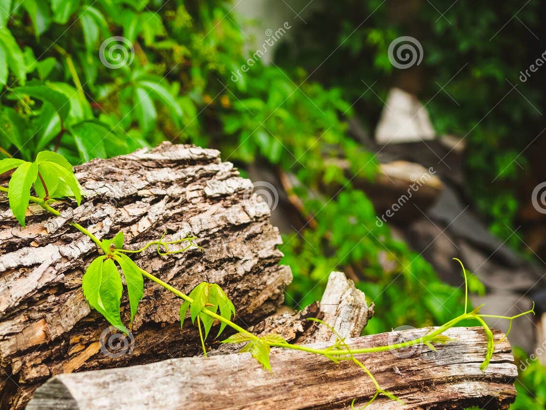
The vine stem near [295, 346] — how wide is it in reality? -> 0.003 meters, roughly.
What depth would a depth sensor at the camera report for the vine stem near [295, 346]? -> 0.479 meters, roughly.
